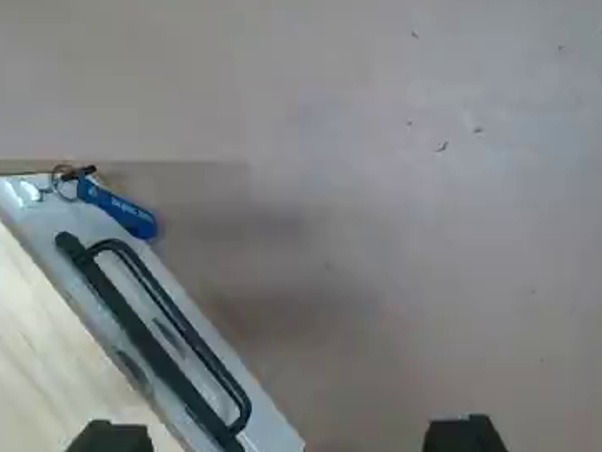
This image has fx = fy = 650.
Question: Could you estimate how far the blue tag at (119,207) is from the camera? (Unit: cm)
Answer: Somewhere near 52.9 cm.

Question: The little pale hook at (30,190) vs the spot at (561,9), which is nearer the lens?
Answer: The little pale hook at (30,190), by the look of it.

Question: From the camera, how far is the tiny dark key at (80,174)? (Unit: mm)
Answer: 509 mm from the camera.

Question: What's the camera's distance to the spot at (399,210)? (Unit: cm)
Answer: Its depth is about 59.1 cm.

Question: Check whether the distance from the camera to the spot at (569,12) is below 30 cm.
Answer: no

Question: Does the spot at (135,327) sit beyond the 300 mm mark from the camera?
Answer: yes

